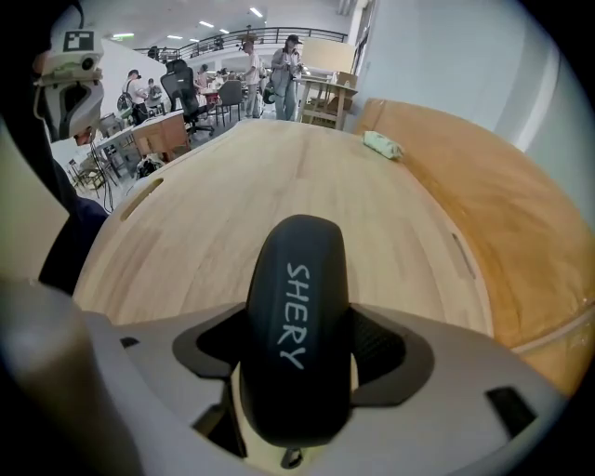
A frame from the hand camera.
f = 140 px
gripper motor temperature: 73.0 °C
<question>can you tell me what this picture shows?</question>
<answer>a fisheye view from a gripper over a light wooden table, with a small pouch-like item at the far end and people, chairs and desks in a big room behind.</answer>
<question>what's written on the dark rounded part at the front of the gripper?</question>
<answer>the word "SHERY"</answer>
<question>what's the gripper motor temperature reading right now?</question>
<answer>the gripper motor is reading 73.0 °c.</answer>
<question>How far away from the viewer does the spot at 296,316 sit (metres)? A rough figure will do. Return JSON.</question>
<answer>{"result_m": 0.08}</answer>
<question>More than 0.4 m between the camera and the surface at 417,273? Return JSON.</question>
<answer>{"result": false}</answer>
<question>From where this photo was taken, how far away is the surface at 410,197 (metres)? A rough figure will do. Return JSON.</question>
<answer>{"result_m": 0.28}</answer>
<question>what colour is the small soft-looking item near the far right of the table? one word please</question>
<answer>green</answer>
